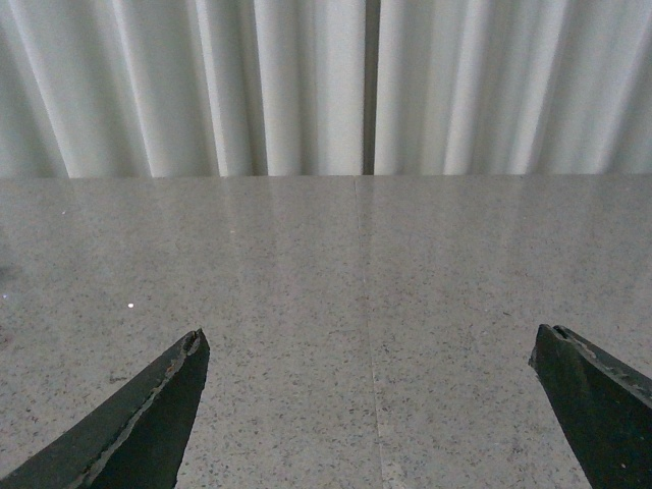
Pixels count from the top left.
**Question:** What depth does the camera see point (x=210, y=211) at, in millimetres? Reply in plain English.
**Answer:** The camera sees point (x=210, y=211) at a depth of 548 millimeters.

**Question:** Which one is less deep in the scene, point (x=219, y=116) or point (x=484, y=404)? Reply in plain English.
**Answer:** For point (x=219, y=116) versus point (x=484, y=404), closer to the camera is point (x=484, y=404).

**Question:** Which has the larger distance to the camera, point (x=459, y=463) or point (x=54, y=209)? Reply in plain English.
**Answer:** Between point (x=54, y=209) and point (x=459, y=463), the one that lies farther from the camera is point (x=54, y=209).

